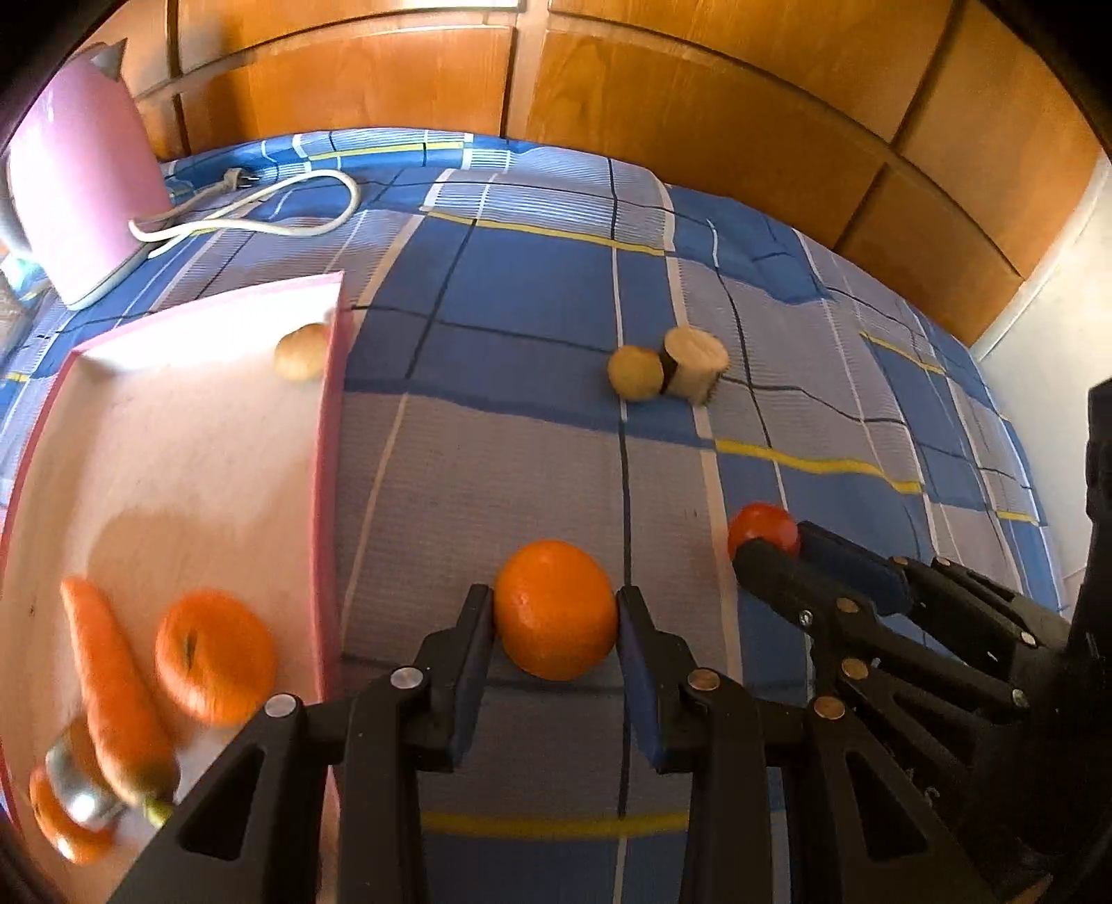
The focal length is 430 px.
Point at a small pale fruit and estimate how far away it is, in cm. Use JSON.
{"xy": [301, 352], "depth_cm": 14.3}
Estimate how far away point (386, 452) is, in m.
0.153
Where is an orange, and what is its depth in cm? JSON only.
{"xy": [557, 609], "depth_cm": 10.4}
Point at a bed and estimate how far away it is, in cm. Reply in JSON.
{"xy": [800, 293], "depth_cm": 26.6}
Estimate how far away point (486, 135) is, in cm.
29.4
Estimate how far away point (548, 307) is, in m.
0.212
